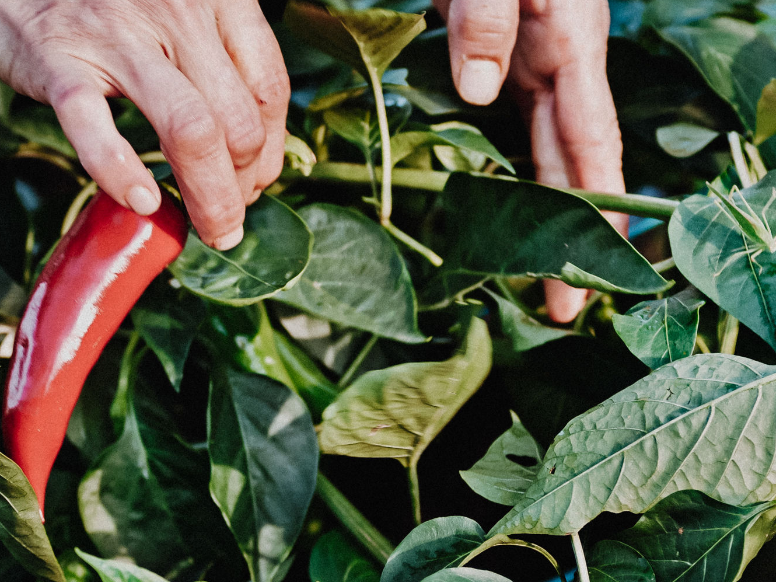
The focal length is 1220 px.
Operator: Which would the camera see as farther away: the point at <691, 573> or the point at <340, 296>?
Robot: The point at <340, 296>.
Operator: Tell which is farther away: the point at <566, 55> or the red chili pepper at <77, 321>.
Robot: The point at <566, 55>.
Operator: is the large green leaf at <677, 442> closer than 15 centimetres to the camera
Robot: No.
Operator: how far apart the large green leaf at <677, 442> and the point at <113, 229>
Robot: 19.4 centimetres.
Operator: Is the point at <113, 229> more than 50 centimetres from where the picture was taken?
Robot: No.
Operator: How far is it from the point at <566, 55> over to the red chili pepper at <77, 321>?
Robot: 24.2 centimetres.
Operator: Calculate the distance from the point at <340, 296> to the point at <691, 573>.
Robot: 15.1 centimetres.
